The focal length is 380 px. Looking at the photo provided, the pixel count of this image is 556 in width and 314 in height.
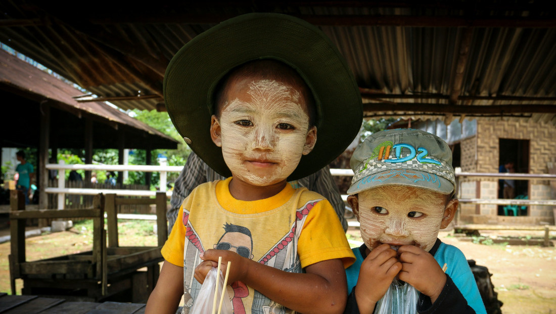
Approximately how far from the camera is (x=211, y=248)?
4.16ft

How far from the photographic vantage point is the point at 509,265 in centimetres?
680

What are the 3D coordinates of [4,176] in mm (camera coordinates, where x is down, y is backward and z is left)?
(950, -18734, 13340)

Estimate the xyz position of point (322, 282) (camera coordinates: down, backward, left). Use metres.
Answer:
(0.41, -1.24, -0.14)

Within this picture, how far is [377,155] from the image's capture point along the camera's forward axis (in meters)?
1.35

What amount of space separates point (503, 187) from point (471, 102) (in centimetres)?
1148

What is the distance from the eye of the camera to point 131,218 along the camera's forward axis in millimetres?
8844

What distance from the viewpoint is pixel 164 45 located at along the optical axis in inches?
154

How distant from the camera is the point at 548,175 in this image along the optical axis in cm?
930

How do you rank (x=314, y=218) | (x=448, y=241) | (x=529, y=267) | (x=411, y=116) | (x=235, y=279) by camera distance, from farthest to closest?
(x=448, y=241) → (x=529, y=267) → (x=411, y=116) → (x=314, y=218) → (x=235, y=279)

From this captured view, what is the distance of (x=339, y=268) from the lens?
1.31 metres

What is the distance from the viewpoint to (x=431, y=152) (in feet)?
4.31

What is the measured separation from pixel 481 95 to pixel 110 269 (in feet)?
14.3

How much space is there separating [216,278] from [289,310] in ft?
1.09

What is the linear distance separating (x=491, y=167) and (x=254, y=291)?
12955 mm

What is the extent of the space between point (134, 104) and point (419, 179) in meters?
4.92

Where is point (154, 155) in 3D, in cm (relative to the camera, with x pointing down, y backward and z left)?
(-9, -2827, 910)

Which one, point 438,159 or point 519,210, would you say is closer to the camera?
point 438,159

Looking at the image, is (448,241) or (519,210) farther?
(519,210)

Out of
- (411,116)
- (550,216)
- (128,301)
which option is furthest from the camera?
(550,216)

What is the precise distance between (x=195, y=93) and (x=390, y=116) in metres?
4.18

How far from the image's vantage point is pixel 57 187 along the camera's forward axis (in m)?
9.93

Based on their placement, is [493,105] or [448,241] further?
[448,241]
